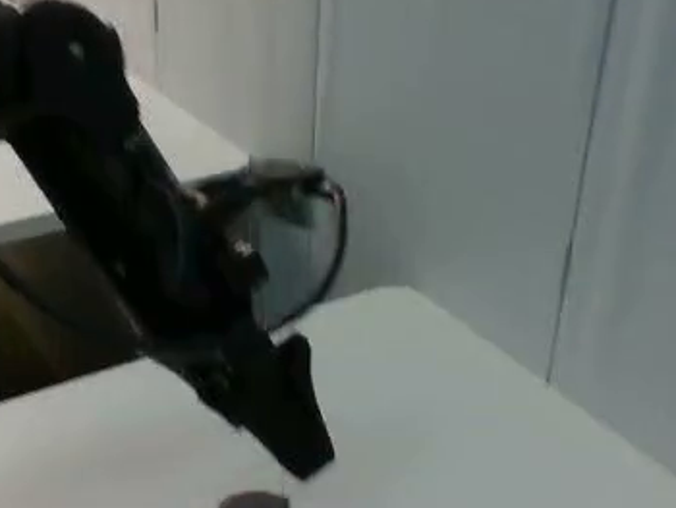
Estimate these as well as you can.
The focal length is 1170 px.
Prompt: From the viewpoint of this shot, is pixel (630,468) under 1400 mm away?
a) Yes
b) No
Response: a)

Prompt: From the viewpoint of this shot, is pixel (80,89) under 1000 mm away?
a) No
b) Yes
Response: b)

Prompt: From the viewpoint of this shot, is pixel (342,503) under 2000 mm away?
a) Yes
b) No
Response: a)

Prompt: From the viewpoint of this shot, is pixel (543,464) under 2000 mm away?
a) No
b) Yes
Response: b)

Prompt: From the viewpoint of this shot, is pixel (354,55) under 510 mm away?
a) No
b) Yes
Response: a)

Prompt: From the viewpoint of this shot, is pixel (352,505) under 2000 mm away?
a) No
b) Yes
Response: b)

